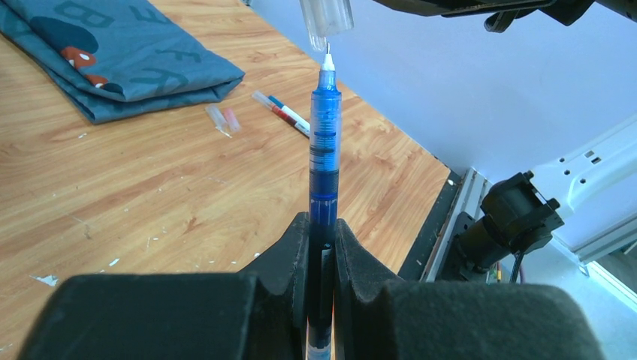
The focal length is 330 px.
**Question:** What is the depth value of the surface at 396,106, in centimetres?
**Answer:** About 78.2 cm

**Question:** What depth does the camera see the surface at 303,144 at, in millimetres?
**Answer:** About 502 mm

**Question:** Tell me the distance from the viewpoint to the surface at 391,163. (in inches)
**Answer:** About 23.2 in

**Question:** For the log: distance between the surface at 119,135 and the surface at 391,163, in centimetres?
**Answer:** About 42.1 cm

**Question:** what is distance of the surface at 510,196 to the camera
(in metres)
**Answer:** About 0.412 m

